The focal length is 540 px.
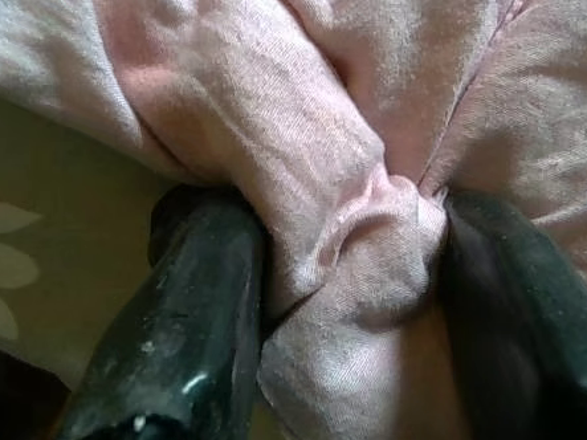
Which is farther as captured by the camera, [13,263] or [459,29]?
[13,263]

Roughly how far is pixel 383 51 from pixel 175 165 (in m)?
0.038

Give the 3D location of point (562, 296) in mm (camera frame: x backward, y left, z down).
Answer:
(-63, -33, 9)

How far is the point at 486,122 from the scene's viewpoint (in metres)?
0.088

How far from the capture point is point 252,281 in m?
0.072

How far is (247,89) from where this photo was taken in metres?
0.075

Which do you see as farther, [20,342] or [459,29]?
[20,342]

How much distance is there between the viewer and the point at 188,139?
0.258 ft

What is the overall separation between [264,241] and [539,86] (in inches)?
2.09

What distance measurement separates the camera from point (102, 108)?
0.254 feet

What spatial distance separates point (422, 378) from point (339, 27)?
0.193 feet

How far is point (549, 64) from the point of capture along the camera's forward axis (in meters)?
0.085

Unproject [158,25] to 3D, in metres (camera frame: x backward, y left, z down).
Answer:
(-0.078, 0.020, -0.029)

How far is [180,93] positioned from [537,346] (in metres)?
0.057

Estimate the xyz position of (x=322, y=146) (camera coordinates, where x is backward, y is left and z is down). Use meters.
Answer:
(-0.080, -0.004, -0.011)

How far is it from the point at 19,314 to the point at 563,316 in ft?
0.362

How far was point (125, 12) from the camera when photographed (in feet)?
0.255

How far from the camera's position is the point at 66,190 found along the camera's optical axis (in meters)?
0.106

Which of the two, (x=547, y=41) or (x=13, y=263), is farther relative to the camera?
(x=13, y=263)

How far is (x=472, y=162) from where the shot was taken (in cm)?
9.1
